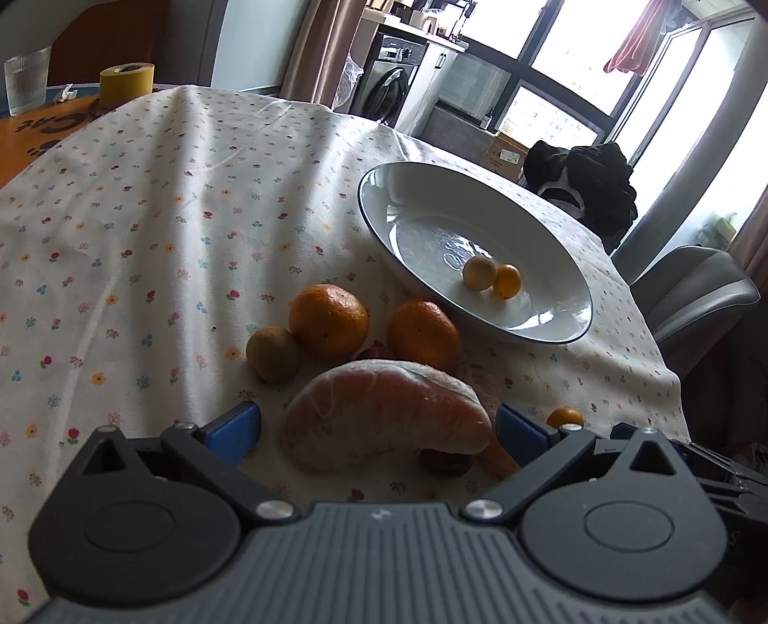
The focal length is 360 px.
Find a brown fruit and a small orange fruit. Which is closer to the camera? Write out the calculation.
Brown fruit: at (273, 354), depth ≈ 15.8 cm
Small orange fruit: at (420, 332), depth ≈ 17.9 cm
Depths: 15.8 < 17.9
Closer: brown fruit
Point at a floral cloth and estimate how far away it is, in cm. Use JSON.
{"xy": [172, 228], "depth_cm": 19.4}
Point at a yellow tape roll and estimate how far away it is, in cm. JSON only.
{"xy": [121, 83], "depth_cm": 28.6}
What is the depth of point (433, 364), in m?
0.180
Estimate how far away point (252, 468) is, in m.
0.137
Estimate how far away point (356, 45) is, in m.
1.221
